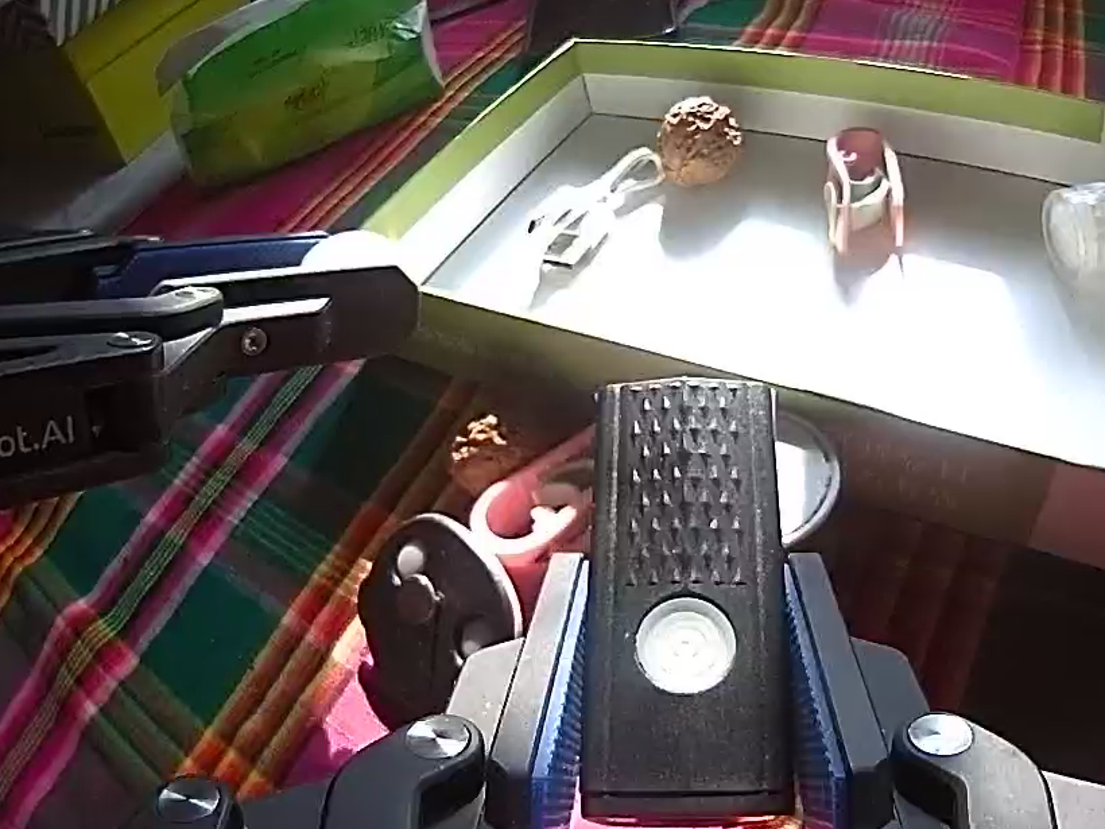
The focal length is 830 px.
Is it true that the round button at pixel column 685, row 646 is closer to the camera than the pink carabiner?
yes
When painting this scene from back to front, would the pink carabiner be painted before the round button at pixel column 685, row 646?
yes
